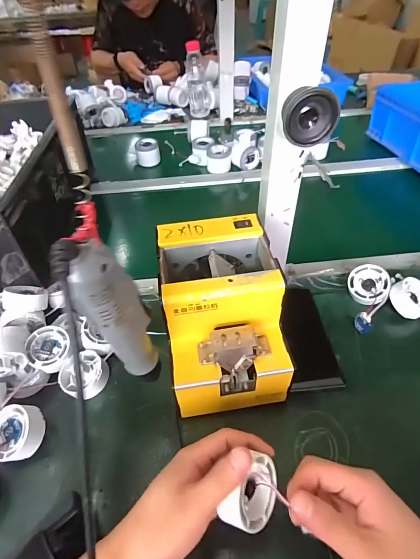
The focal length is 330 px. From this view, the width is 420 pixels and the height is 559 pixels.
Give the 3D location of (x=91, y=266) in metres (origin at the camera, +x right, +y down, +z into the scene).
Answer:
(-0.072, -0.008, 0.201)

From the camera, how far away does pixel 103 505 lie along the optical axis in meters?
0.321

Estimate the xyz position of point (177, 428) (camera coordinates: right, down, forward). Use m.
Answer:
(-0.036, 0.168, 0.371)

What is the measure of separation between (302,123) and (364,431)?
336 mm

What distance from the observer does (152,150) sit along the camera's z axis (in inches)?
32.77

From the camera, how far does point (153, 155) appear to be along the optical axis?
2.742ft

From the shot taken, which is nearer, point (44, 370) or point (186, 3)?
point (44, 370)

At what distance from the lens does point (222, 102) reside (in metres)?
0.972

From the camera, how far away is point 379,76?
1071mm

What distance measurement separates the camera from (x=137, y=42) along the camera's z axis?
52.81 inches

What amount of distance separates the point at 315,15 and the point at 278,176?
0.497ft

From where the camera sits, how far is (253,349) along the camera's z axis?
33.3 centimetres

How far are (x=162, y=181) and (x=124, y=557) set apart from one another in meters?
0.688

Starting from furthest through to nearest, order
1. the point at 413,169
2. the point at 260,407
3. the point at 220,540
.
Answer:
1. the point at 413,169
2. the point at 260,407
3. the point at 220,540

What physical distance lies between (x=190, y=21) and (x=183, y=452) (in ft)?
5.116

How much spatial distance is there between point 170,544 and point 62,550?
0.083m

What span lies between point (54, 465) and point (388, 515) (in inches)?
12.71

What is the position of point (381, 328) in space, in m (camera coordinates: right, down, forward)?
(0.247, 0.071, 0.476)

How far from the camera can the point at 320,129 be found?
33.1cm

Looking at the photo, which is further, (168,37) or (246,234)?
(168,37)

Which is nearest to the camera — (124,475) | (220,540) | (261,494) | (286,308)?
(261,494)

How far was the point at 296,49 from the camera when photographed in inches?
12.00

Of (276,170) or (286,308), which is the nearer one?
(276,170)
